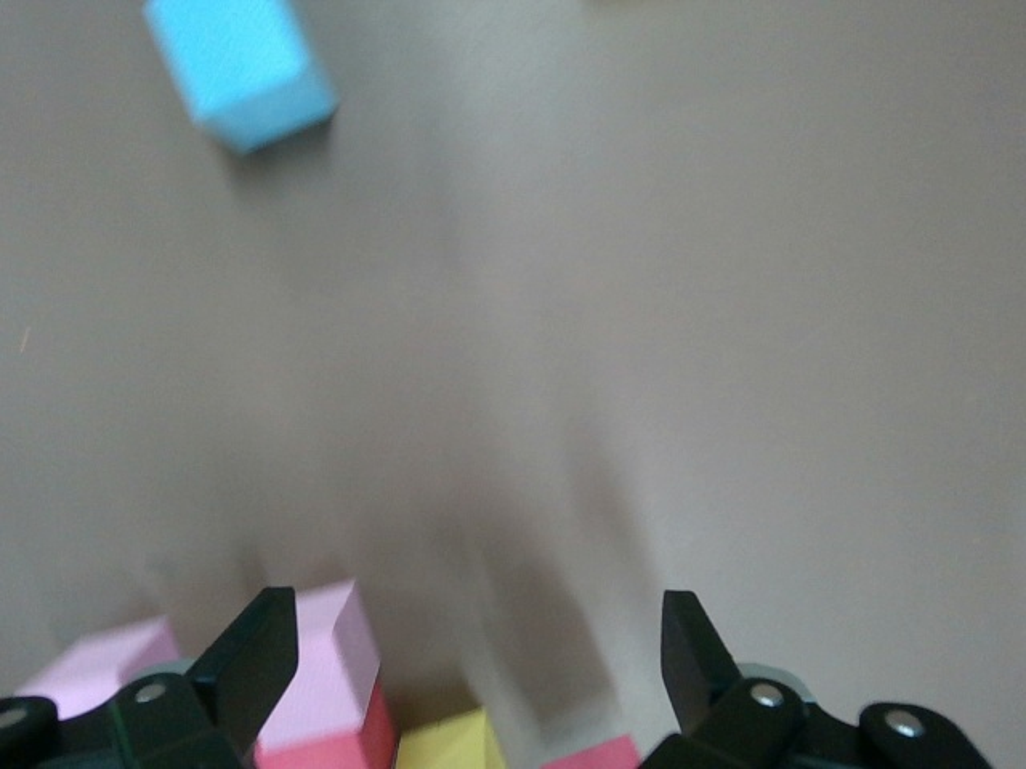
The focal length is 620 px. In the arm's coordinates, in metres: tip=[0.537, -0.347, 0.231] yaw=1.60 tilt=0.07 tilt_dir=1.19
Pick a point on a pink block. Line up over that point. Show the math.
Pink block: pixel (105, 660)
Spot straight below the gripper: (479, 446)
Offset right in the image ≈ -0.230 m
Offset up in the image ≈ -0.118 m
Image right, in the arm's axes = (cos(yaw), sin(yaw)) = (cos(1.60), sin(1.60)) = (-0.029, 1.000)
Image up, in the arm's axes = (-sin(yaw), cos(yaw)) = (-1.000, -0.029)
Move = offset right × image right + offset up × image up = -0.230 × (-0.029, 1.000) + (-0.118) × (-1.000, -0.029) = (0.125, -0.227) m
Target = tip + move = (0.537, -0.347) + (0.125, -0.227) = (0.662, -0.574) m
Length of the move = √(0.125² + (-0.227)²) = 0.259 m
Lined up before moving (within 0.02 m)? 0.259 ≥ 0.02, so no
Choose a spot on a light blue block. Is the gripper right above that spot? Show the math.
Light blue block: pixel (250, 80)
Spot straight below the gripper: (479, 446)
Offset right in the image ≈ -0.107 m
Offset up in the image ≈ 0.202 m
Image right, in the arm's axes = (cos(yaw), sin(yaw)) = (cos(1.60), sin(1.60)) = (-0.029, 1.000)
Image up, in the arm's axes = (-sin(yaw), cos(yaw)) = (-1.000, -0.029)
Move = offset right × image right + offset up × image up = -0.107 × (-0.029, 1.000) + 0.202 × (-1.000, -0.029) = (-0.199, -0.113) m
Target = tip + move = (0.537, -0.347) + (-0.199, -0.113) = (0.338, -0.460) m
Length of the move = √((-0.199)² + (-0.113)²) = 0.229 m
Lined up (within 0.02 m)? 0.229 ≥ 0.02, so no
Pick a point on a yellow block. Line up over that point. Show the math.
Yellow block: pixel (454, 744)
Spot straight below the gripper: (479, 446)
Offset right in the image ≈ -0.022 m
Offset up in the image ≈ -0.194 m
Image right, in the arm's axes = (cos(yaw), sin(yaw)) = (cos(1.60), sin(1.60)) = (-0.029, 1.000)
Image up, in the arm's axes = (-sin(yaw), cos(yaw)) = (-1.000, -0.029)
Move = offset right × image right + offset up × image up = -0.022 × (-0.029, 1.000) + (-0.194) × (-1.000, -0.029) = (0.195, -0.016) m
Target = tip + move = (0.537, -0.347) + (0.195, -0.016) = (0.732, -0.363) m
Length of the move = √(0.195² + (-0.016)²) = 0.196 m
Lined up before moving (within 0.02 m)? 0.196 ≥ 0.02, so no
